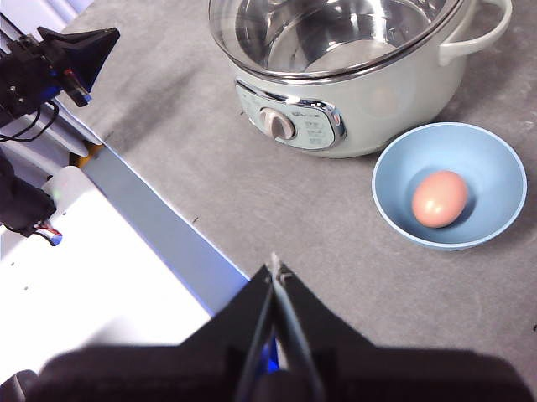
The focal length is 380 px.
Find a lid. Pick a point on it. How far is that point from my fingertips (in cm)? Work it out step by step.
Where the fingertips would meet: at (274, 272), depth: about 13.4 cm
Lid: at (278, 38), depth: about 45.4 cm
Ahead = object depth - fingertip depth = 45.4 - 13.4 = 32.0 cm
Right of the fingertips: about 0.5 cm
Down from the fingertips: about -22.0 cm
Distance = sqrt(ahead^2 + right^2 + down^2) = sqrt(32.0^2 + 0.5^2 + (-22.0)^2) = 38.8 cm
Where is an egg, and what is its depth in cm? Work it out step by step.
Pixel: (440, 196)
Opposite edges: (418, 220), (461, 177)
Span in pixels = sqrt((461 - 418)^2 + (220 - 177)^2) = 61 px
Physical span: about 5.5 cm
Distance = focal length * physical span / span in pixels = 380 * 5.5 / 61 = 34.3 cm
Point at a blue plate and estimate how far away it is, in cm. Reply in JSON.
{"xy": [466, 150], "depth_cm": 35.6}
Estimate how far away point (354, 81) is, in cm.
30.8
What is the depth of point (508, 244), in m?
0.341
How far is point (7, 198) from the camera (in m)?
0.467
